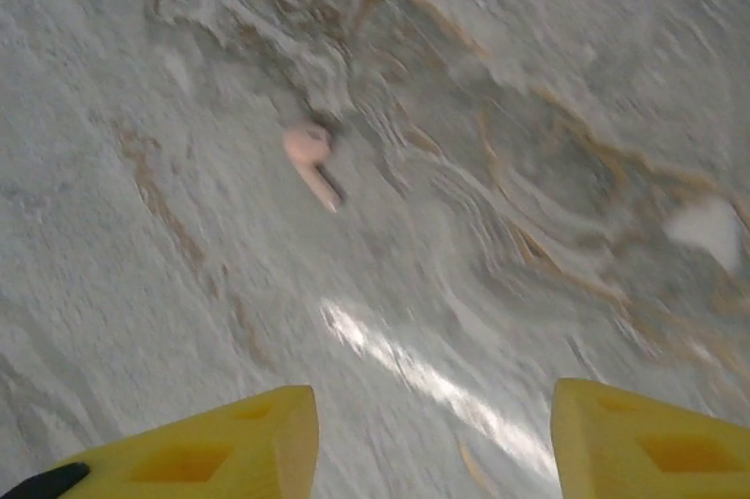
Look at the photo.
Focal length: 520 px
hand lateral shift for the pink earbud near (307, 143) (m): 0.045 left
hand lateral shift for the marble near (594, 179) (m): 0.051 right
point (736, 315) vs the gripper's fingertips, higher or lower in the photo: higher
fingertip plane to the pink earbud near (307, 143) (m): 0.112
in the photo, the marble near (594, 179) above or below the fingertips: above
